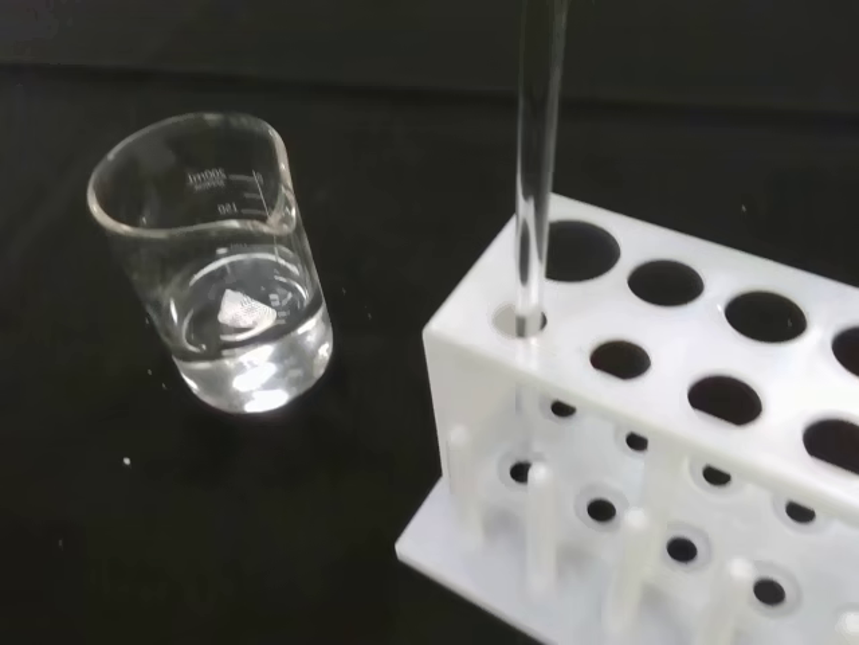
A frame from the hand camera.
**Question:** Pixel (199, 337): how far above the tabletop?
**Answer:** 4.2 cm

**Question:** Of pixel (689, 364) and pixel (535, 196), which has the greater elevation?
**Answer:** pixel (535, 196)

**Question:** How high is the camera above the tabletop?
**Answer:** 26.7 cm

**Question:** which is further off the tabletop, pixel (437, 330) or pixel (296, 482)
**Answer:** pixel (437, 330)

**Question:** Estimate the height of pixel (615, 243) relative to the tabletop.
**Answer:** 8.7 cm

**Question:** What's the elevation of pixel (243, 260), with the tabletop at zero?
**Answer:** 7.5 cm

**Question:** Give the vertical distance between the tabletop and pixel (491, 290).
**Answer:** 9.0 cm

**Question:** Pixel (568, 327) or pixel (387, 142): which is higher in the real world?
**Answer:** pixel (568, 327)

